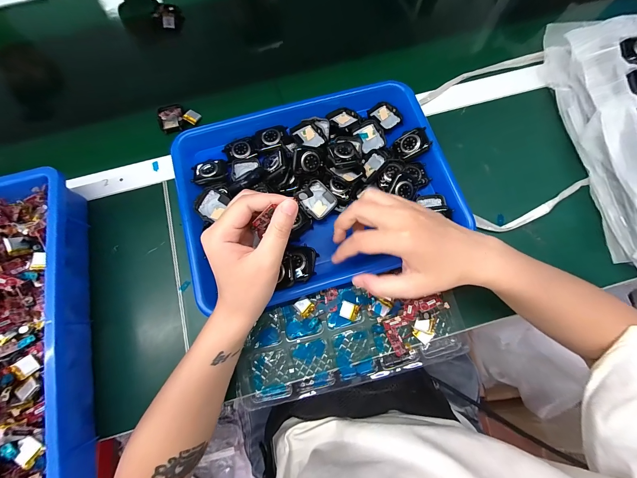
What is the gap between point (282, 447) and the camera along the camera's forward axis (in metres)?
0.387

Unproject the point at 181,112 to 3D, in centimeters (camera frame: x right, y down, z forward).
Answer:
(-20.5, -19.0, 41.1)

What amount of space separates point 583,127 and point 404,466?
1.520 ft

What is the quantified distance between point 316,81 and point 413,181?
964 millimetres

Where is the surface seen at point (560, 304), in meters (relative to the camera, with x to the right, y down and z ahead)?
(0.227, 0.061, 0.257)

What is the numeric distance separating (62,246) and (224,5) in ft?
3.088

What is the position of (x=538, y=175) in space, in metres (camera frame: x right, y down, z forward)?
(0.294, -0.085, 0.366)

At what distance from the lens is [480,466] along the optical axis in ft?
0.723

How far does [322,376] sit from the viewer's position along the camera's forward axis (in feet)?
1.025

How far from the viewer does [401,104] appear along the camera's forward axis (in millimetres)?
372

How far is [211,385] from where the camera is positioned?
0.258 meters

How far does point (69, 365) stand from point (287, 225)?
0.284m

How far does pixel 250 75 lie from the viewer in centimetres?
101.5

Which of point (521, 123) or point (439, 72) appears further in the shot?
point (439, 72)

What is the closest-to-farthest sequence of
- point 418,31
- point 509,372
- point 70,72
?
point 509,372
point 70,72
point 418,31

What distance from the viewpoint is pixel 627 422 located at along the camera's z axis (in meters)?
0.206

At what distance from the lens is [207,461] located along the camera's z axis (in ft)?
2.413

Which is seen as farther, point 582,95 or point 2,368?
point 582,95

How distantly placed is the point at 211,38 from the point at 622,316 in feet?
3.813

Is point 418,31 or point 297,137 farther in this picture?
point 418,31

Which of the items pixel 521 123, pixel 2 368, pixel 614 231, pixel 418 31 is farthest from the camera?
pixel 418 31

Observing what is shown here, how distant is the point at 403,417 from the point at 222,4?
117.9cm

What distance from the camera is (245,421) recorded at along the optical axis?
49.9cm
